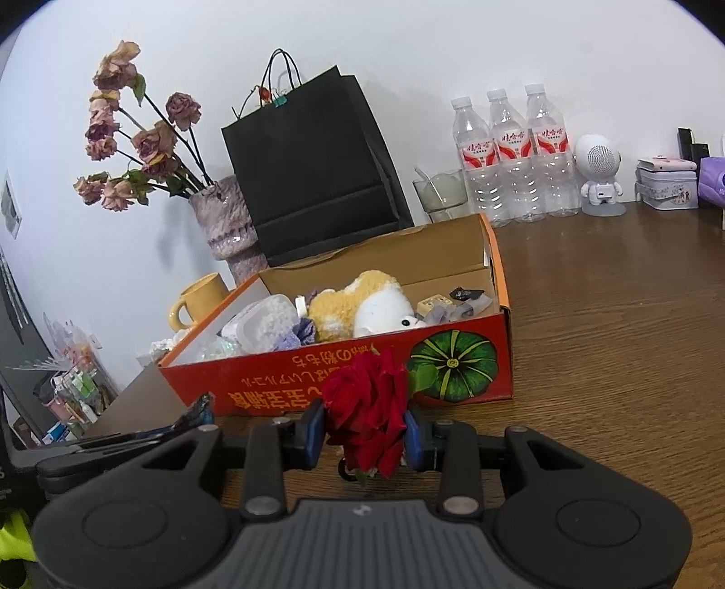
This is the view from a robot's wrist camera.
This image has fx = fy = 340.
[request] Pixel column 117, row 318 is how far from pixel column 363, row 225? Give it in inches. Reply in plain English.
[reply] The real-world distance between pixel column 363, row 225 and pixel column 117, row 318 is approximately 46.9 inches.
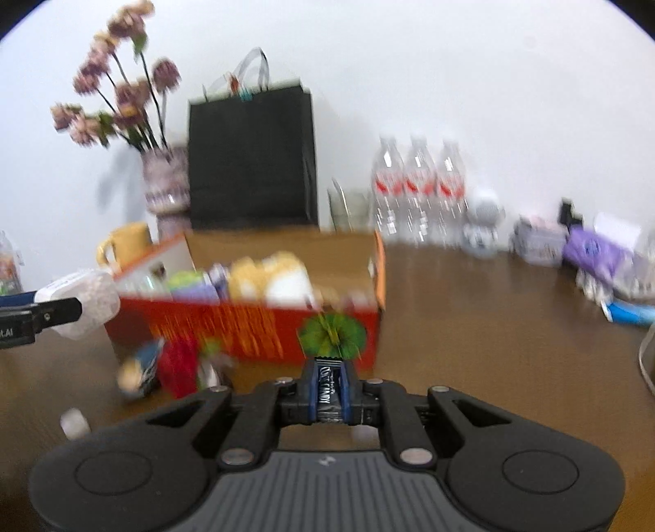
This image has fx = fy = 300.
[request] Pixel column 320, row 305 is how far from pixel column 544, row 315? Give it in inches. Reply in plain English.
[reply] The real-world distance between pixel column 544, row 315 and pixel column 320, row 305 is approximately 12.9 inches.
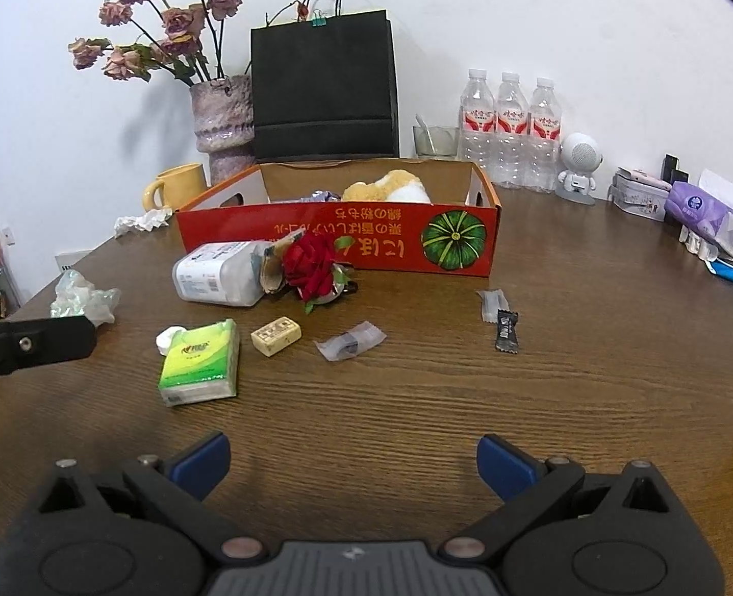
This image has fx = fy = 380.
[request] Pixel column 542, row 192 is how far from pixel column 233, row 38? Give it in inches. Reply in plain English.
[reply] The real-world distance between pixel column 233, row 38 and pixel column 542, row 192 is approximately 28.3 inches.
